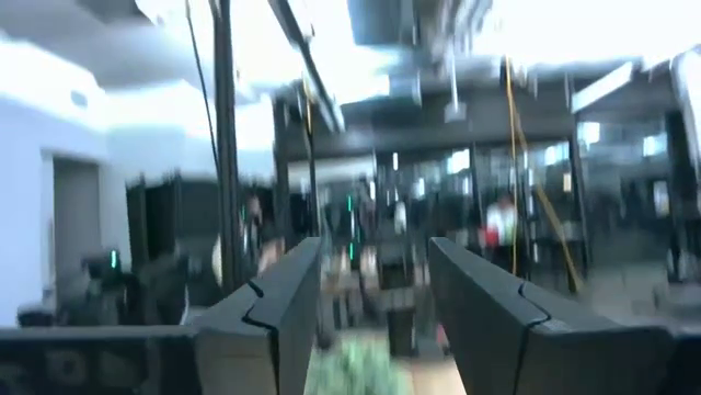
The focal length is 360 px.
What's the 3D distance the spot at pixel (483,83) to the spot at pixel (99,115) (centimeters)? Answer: 441.3 centimeters
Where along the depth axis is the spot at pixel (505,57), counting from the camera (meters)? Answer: 3.793 meters
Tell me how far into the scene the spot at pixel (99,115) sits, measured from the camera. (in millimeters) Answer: 3939 millimeters
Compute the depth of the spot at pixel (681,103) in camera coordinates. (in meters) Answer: 3.794 meters
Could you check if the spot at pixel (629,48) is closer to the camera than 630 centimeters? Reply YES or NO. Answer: YES
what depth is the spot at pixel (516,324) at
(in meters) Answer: 0.063 meters
